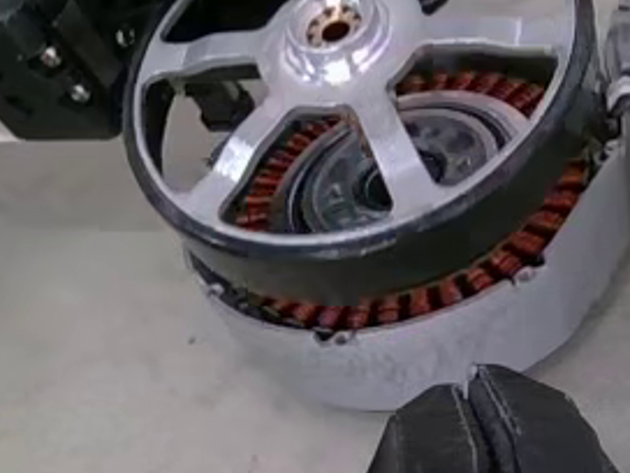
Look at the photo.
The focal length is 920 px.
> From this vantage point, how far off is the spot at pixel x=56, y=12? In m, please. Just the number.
0.178
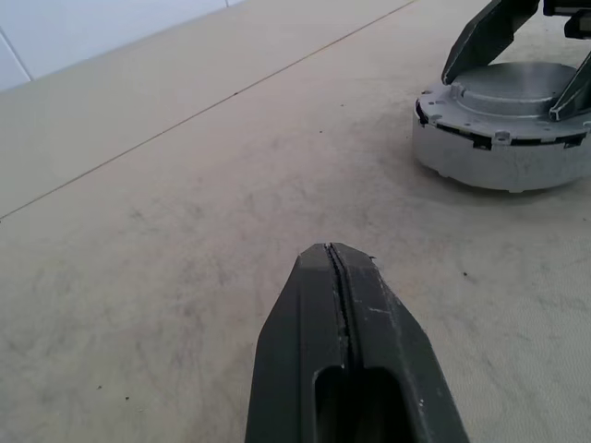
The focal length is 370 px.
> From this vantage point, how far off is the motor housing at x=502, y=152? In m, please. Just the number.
0.164
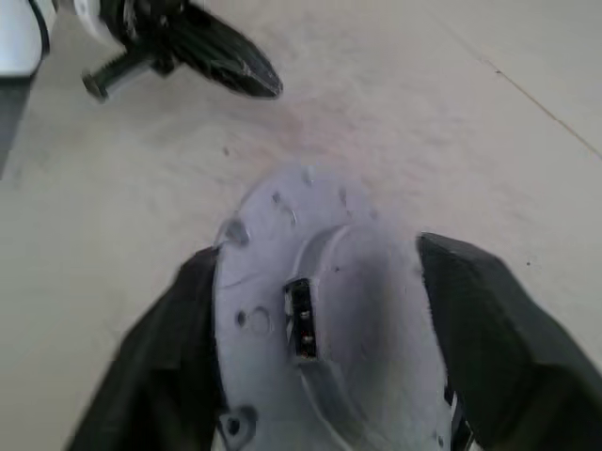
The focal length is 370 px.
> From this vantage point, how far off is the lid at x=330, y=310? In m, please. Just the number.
0.083
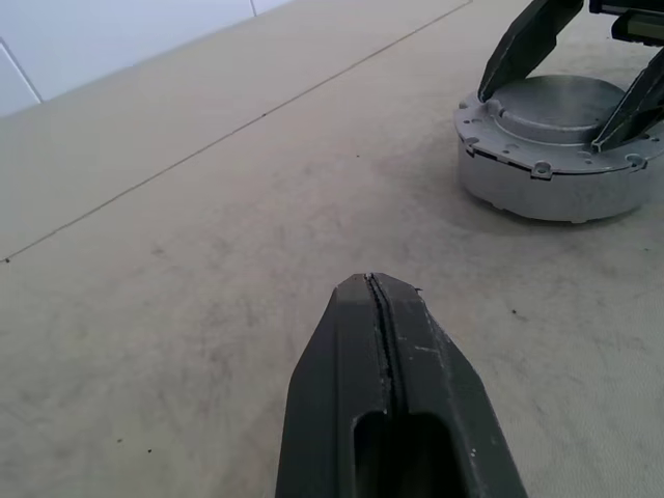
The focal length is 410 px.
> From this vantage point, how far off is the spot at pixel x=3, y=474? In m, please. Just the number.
0.140
